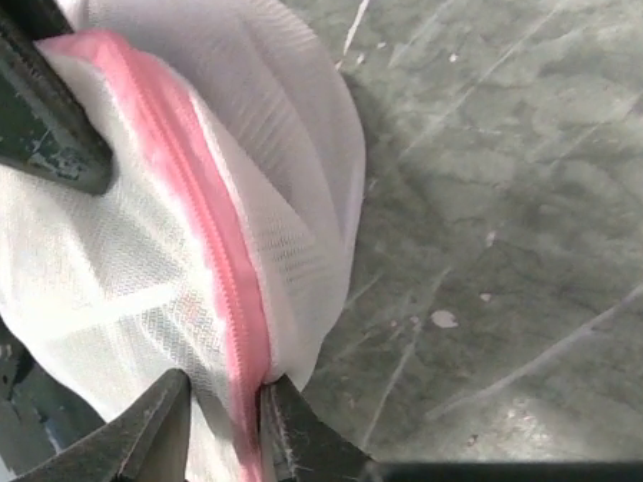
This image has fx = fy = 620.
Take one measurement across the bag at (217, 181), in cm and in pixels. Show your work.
True size: about 12.1 cm
Opposite edges: (41, 362), (332, 64)
Size in the image = sqrt((332 - 41)^2 + (362 - 64)^2) = 417 px
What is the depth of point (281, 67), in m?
0.167
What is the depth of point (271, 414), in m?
0.110
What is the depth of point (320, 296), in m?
0.150
